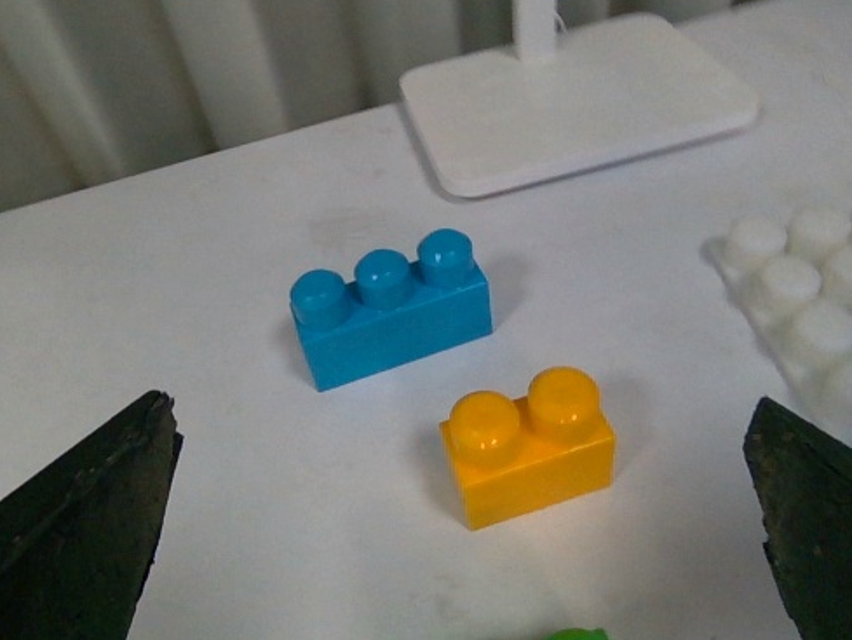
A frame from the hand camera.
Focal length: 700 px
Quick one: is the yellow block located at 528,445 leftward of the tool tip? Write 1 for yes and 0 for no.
0

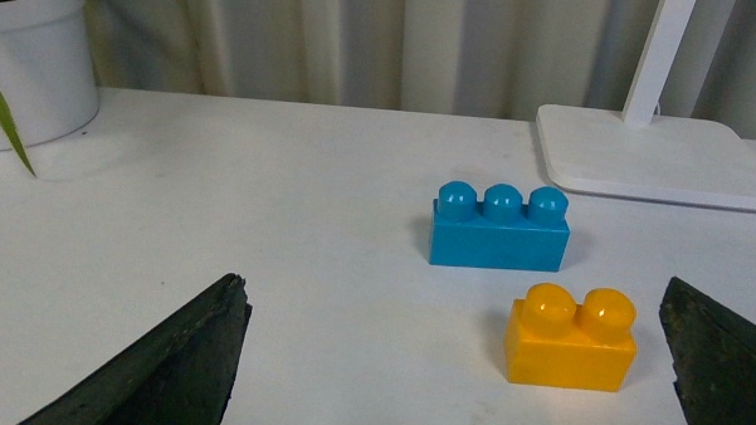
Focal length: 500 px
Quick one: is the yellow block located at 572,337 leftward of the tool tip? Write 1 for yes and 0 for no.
0

